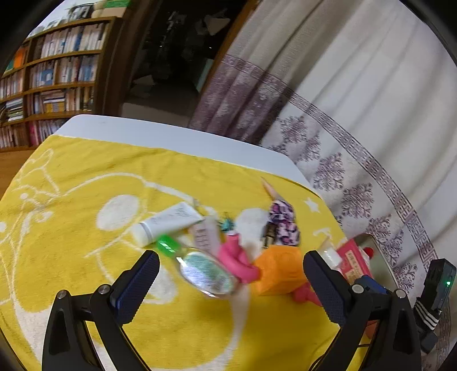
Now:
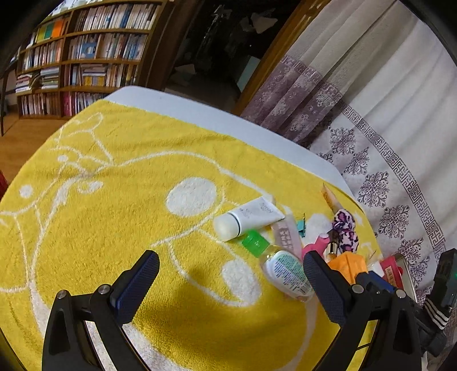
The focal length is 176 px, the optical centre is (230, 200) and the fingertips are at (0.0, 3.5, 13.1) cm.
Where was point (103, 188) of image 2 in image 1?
[52, 216]
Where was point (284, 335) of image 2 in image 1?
[206, 332]
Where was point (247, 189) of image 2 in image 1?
[169, 197]
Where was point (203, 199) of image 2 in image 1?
[126, 213]
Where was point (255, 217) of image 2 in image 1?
[166, 223]
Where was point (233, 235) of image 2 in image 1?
[145, 241]
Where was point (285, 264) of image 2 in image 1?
[194, 264]
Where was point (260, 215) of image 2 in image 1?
[173, 220]
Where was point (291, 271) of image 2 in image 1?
[200, 270]
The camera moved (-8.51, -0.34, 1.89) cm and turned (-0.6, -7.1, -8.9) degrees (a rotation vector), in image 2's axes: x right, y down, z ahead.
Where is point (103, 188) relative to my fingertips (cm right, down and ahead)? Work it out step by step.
Match in image 1: (52, 216)
Lens distortion: too large to triangulate
Depth ~ 15.5 cm
Right of the camera ~ -13.9 cm
Down from the camera ~ -1.3 cm
Offset = (right, down, depth) - fingertips = (-13.9, -1.3, 15.5) - (0.0, 3.5, 13.1) = (-13.9, -4.8, 2.4) cm
Between the fingers? no
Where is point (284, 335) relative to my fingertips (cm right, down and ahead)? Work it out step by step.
Match in image 1: (206, 332)
Lens distortion: too large to triangulate
Depth ~ 13.6 cm
Right of the camera ~ 5.6 cm
Down from the camera ~ 14.0 cm
Offset = (right, down, depth) - fingertips = (5.6, 14.0, 13.6) - (0.0, 3.5, 13.1) = (5.6, 10.5, 0.5) cm
Between the fingers? no
